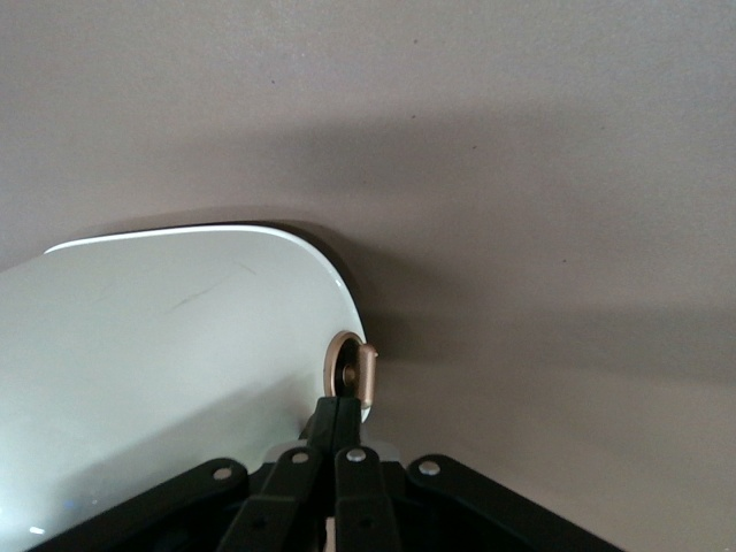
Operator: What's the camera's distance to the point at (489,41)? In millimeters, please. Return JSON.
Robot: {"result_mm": 163}
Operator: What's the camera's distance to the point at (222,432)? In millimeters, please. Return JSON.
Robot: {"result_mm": 134}
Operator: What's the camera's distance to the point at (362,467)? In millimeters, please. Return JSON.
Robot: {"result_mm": 102}
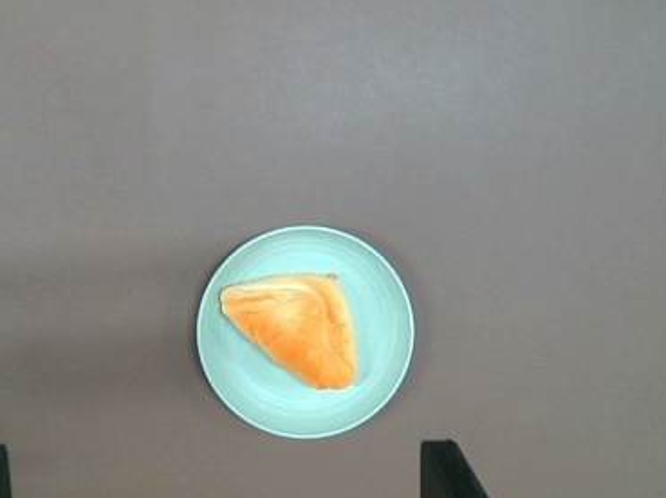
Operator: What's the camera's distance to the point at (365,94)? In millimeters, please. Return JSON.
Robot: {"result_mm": 640}
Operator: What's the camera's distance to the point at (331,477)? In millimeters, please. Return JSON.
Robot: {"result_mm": 687}
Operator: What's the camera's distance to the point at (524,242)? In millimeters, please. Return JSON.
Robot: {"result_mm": 674}
